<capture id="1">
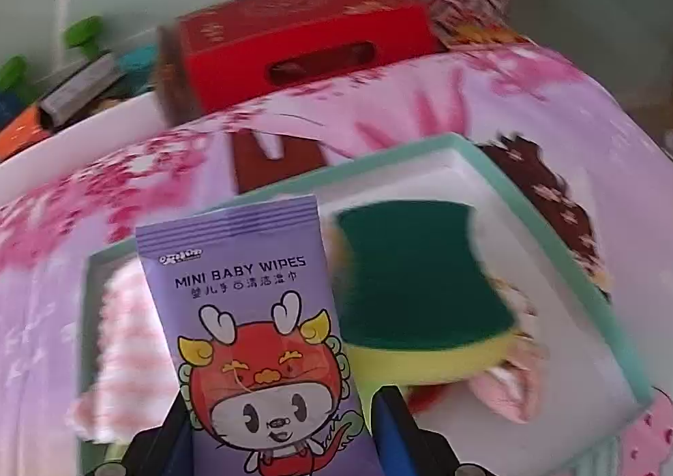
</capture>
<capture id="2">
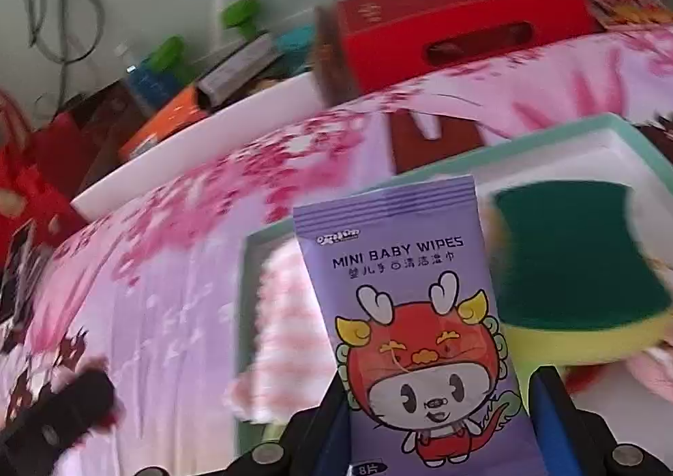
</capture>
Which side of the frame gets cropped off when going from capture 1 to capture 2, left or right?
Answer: right
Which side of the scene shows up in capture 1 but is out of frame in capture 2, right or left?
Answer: right
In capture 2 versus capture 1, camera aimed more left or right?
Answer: left
